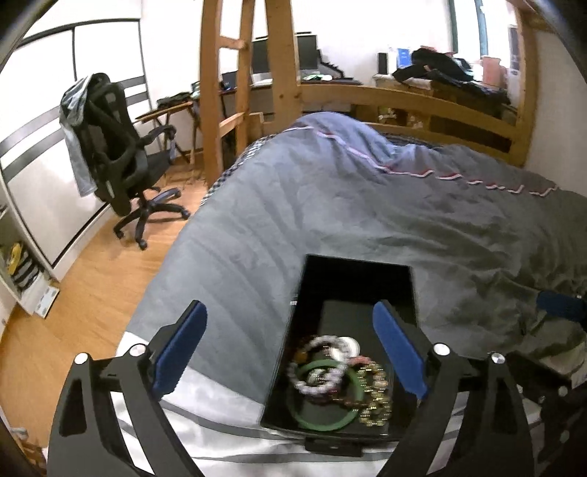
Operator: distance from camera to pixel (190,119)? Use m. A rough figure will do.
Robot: 1.80 m
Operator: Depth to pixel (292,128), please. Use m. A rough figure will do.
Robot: 0.48 m
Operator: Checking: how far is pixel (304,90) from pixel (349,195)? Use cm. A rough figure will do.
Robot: 54 cm
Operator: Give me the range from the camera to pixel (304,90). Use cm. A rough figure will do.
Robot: 66 cm
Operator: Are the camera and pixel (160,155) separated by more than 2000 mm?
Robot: No
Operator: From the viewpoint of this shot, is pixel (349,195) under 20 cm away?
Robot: No
